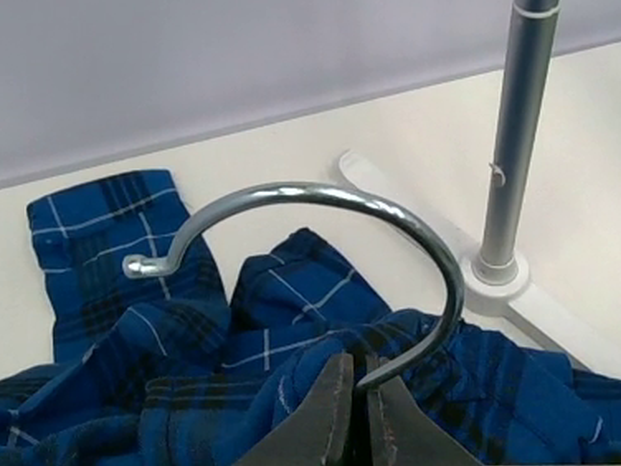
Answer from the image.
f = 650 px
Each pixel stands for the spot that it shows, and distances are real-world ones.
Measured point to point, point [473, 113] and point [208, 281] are thirty-two centimetres apart.
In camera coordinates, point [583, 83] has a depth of sixty-seven centimetres.
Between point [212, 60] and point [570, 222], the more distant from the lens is point [212, 60].
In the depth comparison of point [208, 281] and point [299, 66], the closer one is point [208, 281].
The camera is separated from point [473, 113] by sixty-six centimetres.
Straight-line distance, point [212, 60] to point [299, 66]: nine centimetres.
